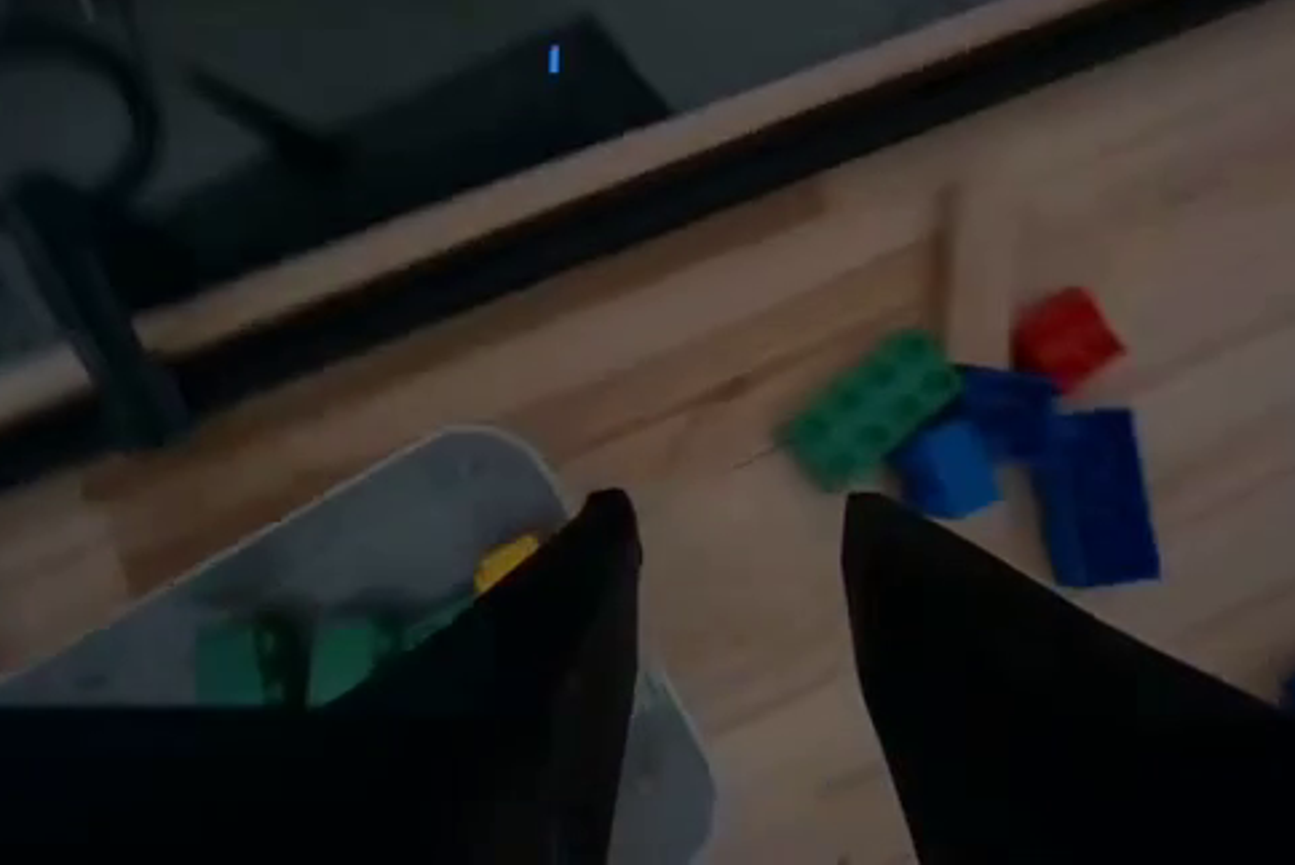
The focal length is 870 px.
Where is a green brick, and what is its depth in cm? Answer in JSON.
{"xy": [870, 408], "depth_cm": 31.3}
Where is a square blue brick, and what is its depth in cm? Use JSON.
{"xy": [943, 464], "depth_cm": 30.2}
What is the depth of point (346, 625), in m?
0.28
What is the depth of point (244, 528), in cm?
31.0
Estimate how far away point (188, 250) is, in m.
0.34
